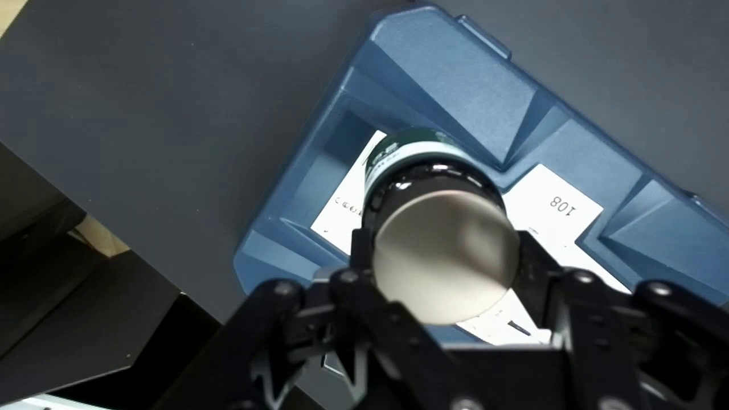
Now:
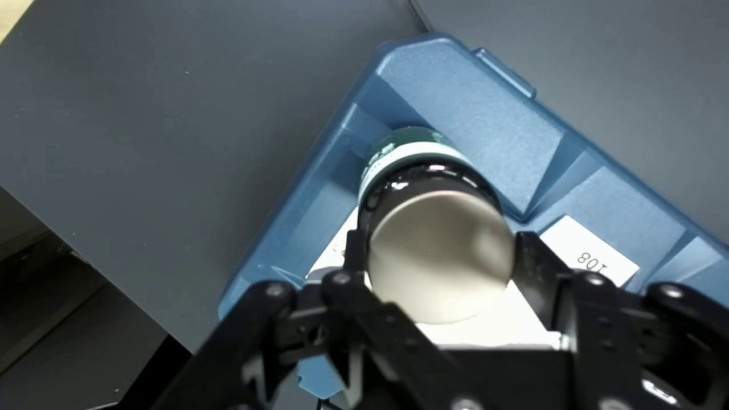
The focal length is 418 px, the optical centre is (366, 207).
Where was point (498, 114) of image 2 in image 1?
[479, 73]
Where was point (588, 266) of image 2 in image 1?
[559, 210]
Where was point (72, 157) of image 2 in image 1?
[86, 127]
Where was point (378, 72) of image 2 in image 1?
[372, 38]
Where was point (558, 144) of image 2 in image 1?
[531, 100]
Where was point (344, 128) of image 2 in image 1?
[343, 90]
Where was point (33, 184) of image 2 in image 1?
[50, 154]
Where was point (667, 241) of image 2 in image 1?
[626, 184]
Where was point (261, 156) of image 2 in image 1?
[264, 122]
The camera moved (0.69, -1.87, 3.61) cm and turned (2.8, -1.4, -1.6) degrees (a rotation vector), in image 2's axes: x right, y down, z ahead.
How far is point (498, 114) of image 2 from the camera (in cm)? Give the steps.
Same point in image 1: (479, 73)
Lens distortion: small
Without the rotation = (479, 73) rotated by (-2.8, 1.4, 1.6) degrees = (492, 98)
Parallax in y = 98 − 114 = -16 px
Pixels from centre = 98 − 207 = -109 px
Depth = (focal length × move down − pixels from centre × move ahead) / parallax = (418 × (-1.87) − (-109) × 3.61) / (-16) = (-781.66 − (-393.49)) / (-16) = -388.17 / (-16) = 24.3 cm
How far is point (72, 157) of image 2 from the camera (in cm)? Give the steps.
Same point in image 1: (86, 127)
Lens distortion: small
Without the rotation = (86, 127) rotated by (-2.8, 1.4, 1.6) degrees = (105, 142)
Parallax in x = 105 − 72 = 33 px
Pixels from centre = 105 − 366 = -261 px
Depth = (focal length × move right − pixels from centre × move ahead) / parallax = (418 × 0.69 − (-261) × 3.61) / 33 = (288.42 − (-942.21)) / 33 = 1230.63 / 33 = 37.3 cm
